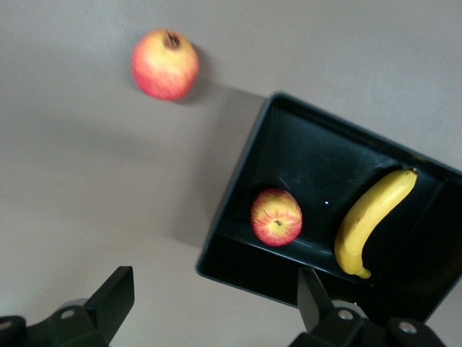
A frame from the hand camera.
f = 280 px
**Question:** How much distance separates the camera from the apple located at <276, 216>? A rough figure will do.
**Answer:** Depth: 37 centimeters.

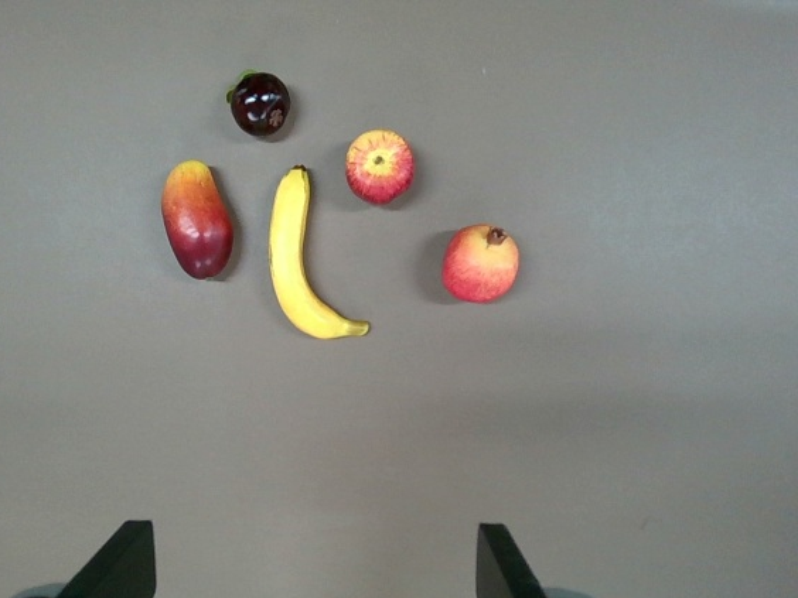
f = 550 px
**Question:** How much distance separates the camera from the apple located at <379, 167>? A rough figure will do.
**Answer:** Depth: 53 centimeters.

